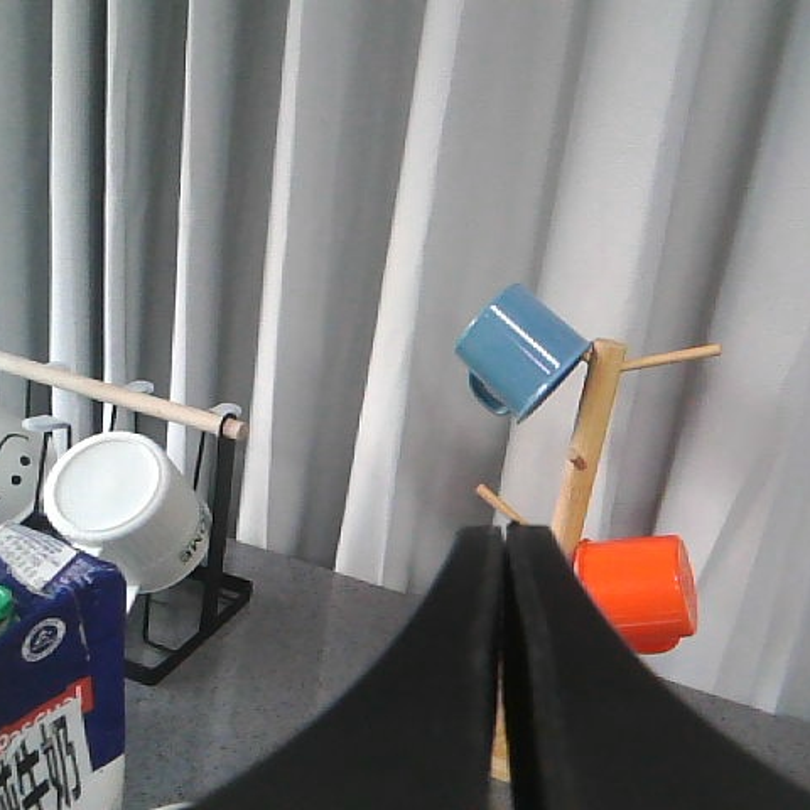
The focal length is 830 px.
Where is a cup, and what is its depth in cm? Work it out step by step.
Pixel: (518, 350)
Endpoints: (478, 314), (552, 388)
Apparent span = √((552 - 478)² + (388 - 314)²) = 105 px
Real span ≈ 7.0 cm
Depth = focal length · real span / apparent span = 830 · 7.0 / 105 = 55.3 cm
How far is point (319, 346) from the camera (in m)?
0.738
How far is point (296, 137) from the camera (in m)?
0.661
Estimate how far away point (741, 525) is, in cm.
64.0
